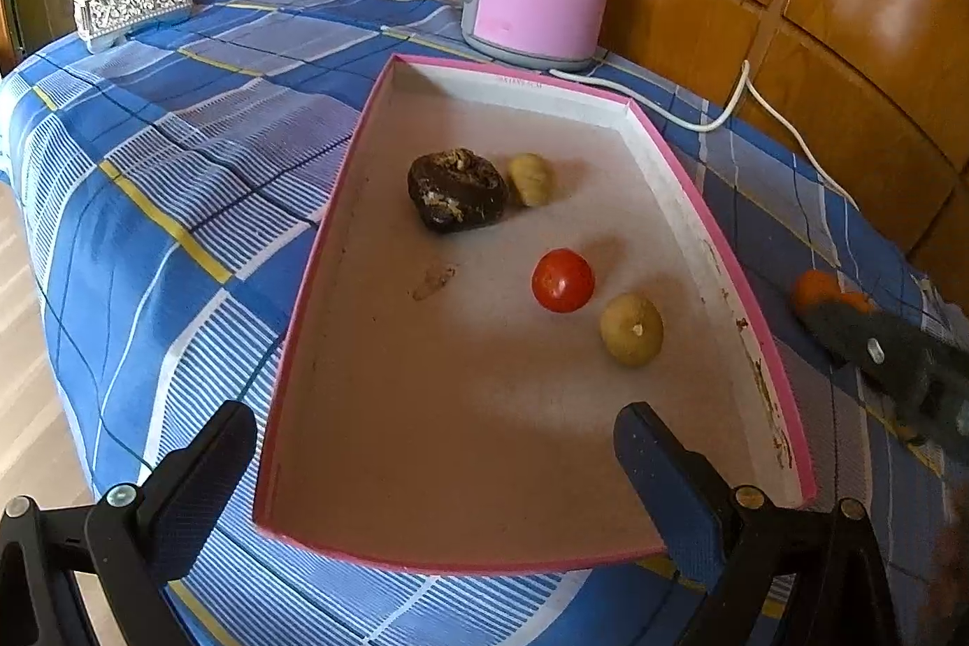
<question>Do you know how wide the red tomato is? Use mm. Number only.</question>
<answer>25</answer>
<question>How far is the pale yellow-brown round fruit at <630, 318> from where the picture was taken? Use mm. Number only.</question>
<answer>151</answer>
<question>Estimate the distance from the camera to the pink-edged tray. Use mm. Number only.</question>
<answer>137</answer>
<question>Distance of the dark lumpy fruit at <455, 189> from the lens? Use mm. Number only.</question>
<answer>187</answer>
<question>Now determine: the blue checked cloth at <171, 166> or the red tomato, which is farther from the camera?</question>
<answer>blue checked cloth</answer>
